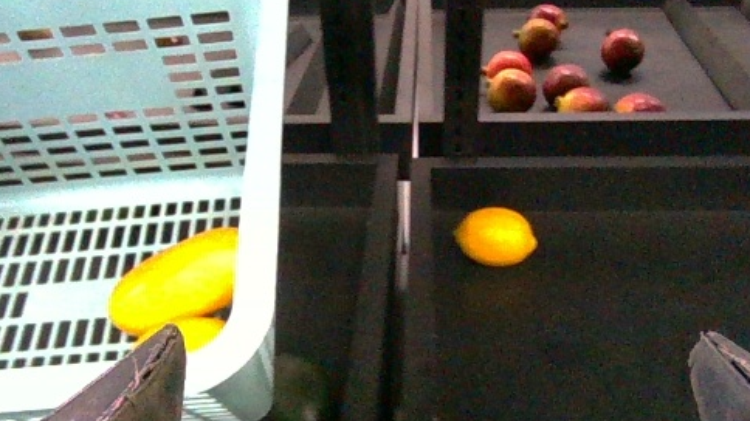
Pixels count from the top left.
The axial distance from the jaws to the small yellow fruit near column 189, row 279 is 0.266 m.
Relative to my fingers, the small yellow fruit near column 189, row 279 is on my left.
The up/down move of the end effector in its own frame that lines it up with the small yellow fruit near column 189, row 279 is 0.180 m down.
